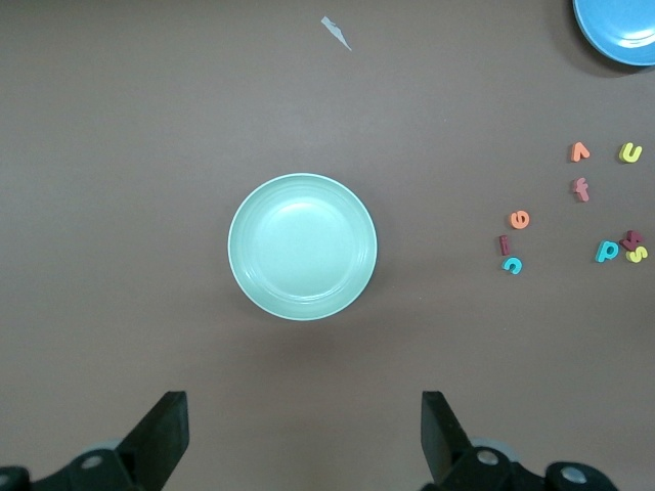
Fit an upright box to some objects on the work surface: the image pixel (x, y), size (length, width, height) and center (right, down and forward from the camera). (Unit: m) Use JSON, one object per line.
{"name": "mint green plate", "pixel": [302, 247], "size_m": [0.192, 0.192, 0.021], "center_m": [-0.034, 0.003, 0.543]}

